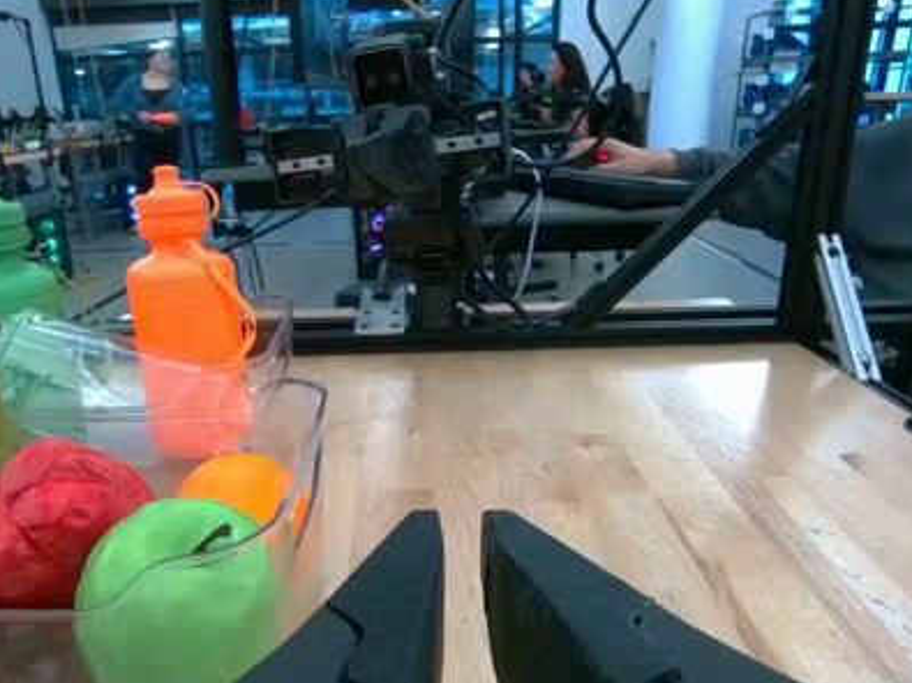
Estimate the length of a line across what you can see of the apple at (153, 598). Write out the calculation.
Actual span ≈ 7.3 cm
Opposite edges: (77, 598), (280, 598)
Span in pixels = 280 - 77 = 203 px
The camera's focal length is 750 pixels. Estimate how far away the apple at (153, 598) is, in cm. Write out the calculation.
Depth = focal length × actual span / span in pixels = 750 × 7.3 / 203 = 27.0 cm
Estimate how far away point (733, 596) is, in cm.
38.2
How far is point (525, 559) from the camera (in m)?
0.087
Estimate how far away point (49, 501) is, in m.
0.304
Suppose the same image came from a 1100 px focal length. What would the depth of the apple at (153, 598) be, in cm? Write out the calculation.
Depth = focal length × actual span / span in pixels = 1100 × 7.3 / 203 = 39.6 cm
